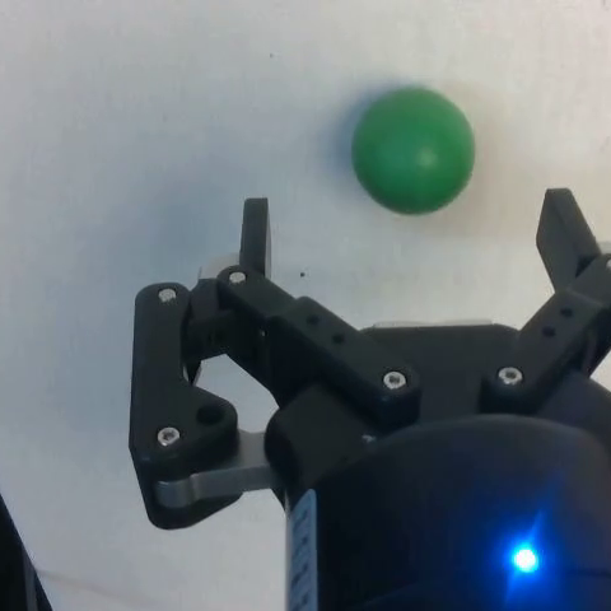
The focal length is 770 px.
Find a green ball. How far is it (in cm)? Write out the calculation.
Position in the image: (414, 143)
Opposite edges: (370, 107), (457, 194)
Apparent span = sqrt((457 - 370)^2 + (194 - 107)^2) = 123 px
True span: about 4.3 cm
Depth = focal length * true span / apparent span = 770 * 4.3 / 123 = 26.9 cm
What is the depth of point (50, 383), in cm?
39.6
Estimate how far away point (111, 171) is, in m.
0.312
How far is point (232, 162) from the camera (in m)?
0.307
